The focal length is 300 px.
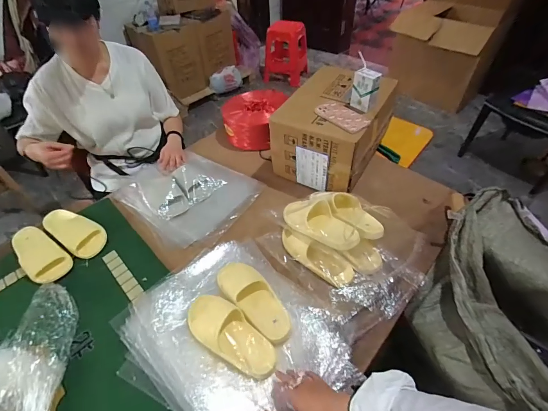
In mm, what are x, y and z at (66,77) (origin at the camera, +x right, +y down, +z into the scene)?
(-680, -420, 975)

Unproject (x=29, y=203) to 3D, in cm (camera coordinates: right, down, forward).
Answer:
(-146.0, -1.1, 177.9)

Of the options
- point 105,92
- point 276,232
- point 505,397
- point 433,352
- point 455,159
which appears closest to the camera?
point 505,397

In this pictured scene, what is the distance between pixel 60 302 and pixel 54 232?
0.758ft

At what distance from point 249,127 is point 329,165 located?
40.0 cm

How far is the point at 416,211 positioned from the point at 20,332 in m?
1.082

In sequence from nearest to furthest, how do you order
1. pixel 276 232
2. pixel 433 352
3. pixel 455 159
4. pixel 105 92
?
pixel 433 352, pixel 276 232, pixel 105 92, pixel 455 159

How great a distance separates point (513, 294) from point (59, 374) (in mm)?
1060

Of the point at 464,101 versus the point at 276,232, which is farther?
the point at 464,101

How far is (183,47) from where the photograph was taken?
1.993m

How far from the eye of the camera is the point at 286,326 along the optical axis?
0.671 m

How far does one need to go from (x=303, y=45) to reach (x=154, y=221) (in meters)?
1.930

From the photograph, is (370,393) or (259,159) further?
(259,159)

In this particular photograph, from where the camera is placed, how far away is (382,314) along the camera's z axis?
0.720 meters

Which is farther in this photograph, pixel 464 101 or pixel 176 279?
pixel 464 101

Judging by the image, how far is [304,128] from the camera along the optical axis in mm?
833

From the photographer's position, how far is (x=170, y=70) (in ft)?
6.638

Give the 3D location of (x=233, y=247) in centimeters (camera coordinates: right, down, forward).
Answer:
(-11.5, 11.8, 84.6)

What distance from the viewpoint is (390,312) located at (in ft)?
2.372

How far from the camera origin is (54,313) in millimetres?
727

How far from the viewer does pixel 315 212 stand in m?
0.798

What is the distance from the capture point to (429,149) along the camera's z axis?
191.4 centimetres

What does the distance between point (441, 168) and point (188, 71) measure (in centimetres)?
181.7
